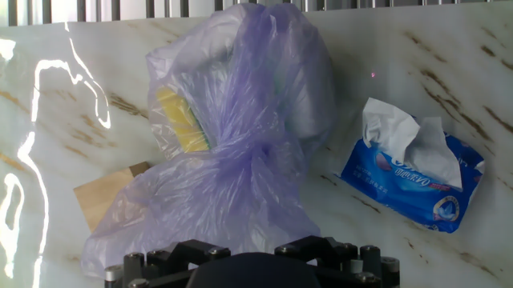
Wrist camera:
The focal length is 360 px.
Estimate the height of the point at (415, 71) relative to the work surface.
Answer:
0.0cm.
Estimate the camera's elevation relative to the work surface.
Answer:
42.2cm.
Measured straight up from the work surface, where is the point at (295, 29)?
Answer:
10.8cm.
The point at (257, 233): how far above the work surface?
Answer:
13.4cm.
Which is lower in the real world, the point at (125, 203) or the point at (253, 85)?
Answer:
The point at (125, 203).
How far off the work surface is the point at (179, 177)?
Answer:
13.0cm.
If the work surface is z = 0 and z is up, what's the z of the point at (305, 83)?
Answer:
10.6cm.
